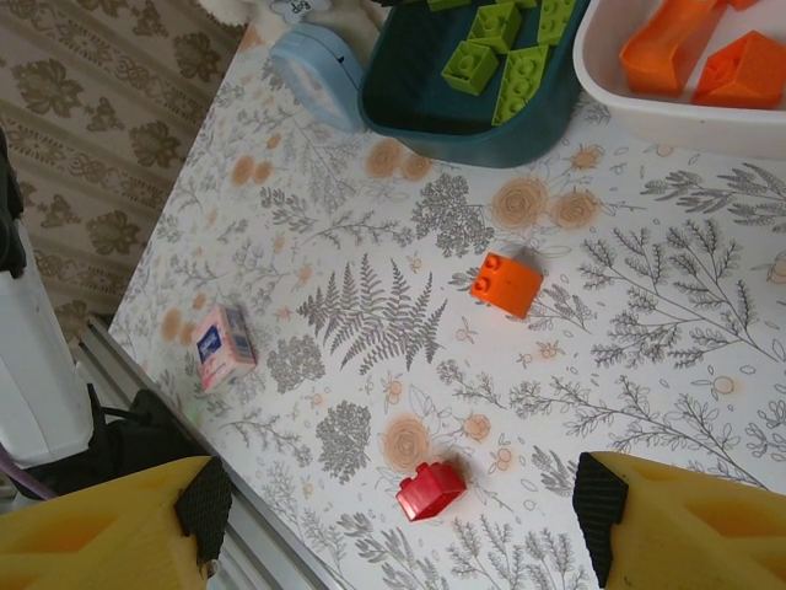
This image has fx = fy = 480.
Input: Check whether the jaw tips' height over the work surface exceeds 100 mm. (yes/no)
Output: yes
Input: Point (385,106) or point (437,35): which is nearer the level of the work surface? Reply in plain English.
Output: It's point (437,35).
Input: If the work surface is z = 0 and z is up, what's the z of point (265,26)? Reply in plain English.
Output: Its height is 99 mm.
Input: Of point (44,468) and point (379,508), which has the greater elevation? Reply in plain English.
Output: It's point (44,468).
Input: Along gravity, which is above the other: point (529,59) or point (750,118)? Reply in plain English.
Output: Point (750,118) is higher.
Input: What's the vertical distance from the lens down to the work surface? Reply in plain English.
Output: It's 308 mm up.
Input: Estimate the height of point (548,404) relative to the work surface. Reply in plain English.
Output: Its height is 0 mm.
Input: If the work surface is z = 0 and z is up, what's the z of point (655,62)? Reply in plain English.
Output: It's 32 mm up.
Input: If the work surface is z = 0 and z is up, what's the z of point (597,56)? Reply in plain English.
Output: It's 49 mm up.
